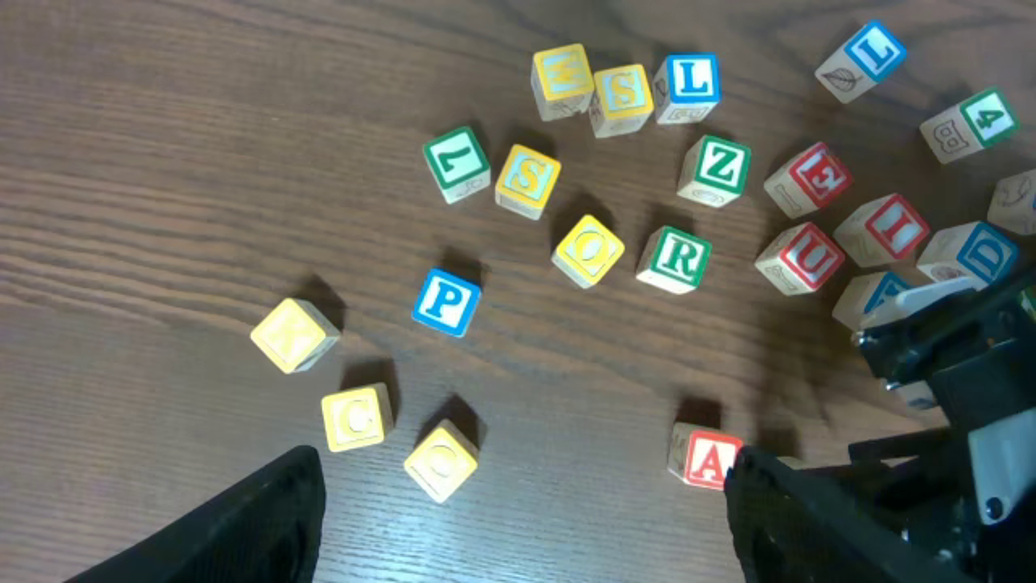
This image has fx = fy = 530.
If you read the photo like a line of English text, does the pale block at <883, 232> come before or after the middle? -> After.
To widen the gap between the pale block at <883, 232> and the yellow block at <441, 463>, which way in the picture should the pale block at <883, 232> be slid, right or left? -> Right.
